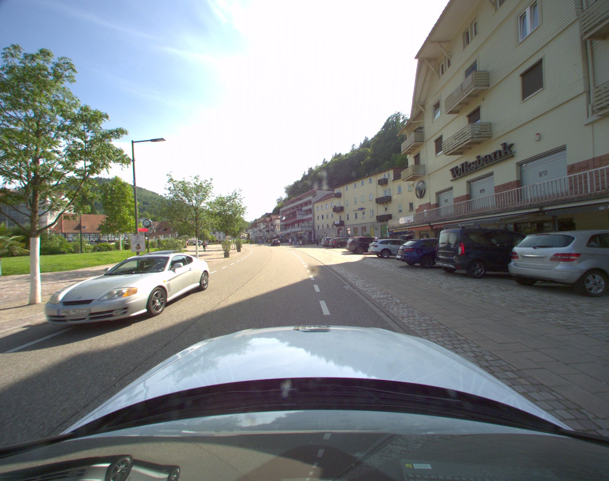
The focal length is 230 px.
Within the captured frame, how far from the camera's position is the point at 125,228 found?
1214 inches

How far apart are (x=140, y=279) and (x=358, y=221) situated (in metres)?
51.9

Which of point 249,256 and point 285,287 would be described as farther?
point 249,256

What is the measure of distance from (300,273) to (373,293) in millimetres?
4612

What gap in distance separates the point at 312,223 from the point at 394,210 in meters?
32.8

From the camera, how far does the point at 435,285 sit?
23.4 feet

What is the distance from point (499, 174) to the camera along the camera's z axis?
14.5 metres

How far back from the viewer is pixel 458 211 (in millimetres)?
14993

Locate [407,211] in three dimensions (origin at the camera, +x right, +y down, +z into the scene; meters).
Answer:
(18.62, -5.13, 42.84)

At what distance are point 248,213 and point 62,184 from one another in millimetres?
22824

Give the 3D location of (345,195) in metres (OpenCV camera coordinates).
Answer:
(9.44, -11.03, 58.16)

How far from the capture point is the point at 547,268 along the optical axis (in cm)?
574

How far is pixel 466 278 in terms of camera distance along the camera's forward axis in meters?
8.02

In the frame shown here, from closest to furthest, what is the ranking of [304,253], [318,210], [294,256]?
[294,256] → [304,253] → [318,210]

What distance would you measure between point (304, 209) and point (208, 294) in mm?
71932

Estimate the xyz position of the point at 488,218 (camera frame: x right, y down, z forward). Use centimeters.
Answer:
(983, -113, 1250)

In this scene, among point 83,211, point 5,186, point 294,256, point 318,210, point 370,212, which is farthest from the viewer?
point 318,210

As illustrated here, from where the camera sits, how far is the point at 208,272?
307 inches

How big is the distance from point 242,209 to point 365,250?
1542 centimetres

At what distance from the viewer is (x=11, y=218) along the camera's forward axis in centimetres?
622

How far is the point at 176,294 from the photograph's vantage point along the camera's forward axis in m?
5.77

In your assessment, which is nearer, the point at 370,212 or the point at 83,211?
the point at 83,211

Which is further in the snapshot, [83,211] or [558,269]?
[83,211]
